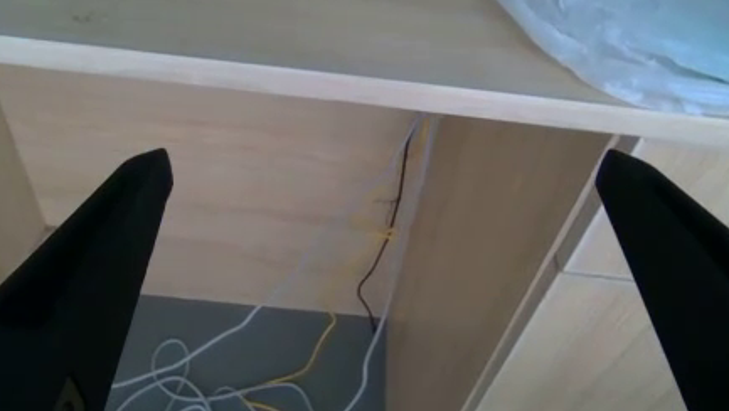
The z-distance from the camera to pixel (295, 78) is 35.1 cm.
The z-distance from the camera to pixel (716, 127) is 37.0 cm.
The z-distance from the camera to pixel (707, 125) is 36.9 cm.
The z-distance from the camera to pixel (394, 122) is 100.3 cm.
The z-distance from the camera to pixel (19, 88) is 93.4 cm.
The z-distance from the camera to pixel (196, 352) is 127.9 cm.
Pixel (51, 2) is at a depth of 38.6 cm.
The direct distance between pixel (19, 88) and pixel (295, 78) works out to 81.7 cm.
